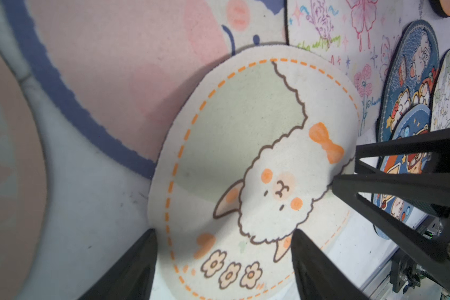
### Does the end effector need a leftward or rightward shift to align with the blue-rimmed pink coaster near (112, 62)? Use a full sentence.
With the gripper as reference, the blue-rimmed pink coaster near (112, 62) sits to the left.

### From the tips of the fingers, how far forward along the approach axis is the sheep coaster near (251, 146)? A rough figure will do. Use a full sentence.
The remaining forward travel before the fingers are even with the sheep coaster near (251, 146) is 3 centimetres.

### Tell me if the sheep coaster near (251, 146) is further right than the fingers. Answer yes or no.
Yes.

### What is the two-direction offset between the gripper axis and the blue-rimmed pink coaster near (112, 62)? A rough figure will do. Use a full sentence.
In gripper coordinates, pointing the fingers straight at the blue-rimmed pink coaster near (112, 62) calls for a shift of 5 centimetres to the left and 8 centimetres up.

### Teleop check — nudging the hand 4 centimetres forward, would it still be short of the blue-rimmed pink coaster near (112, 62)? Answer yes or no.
No.

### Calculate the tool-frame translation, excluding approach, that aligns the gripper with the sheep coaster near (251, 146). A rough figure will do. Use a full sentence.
Aligning the claw with the sheep coaster near (251, 146) in the gripper's own frame takes 1 centimetre to the right and 3 centimetres up.

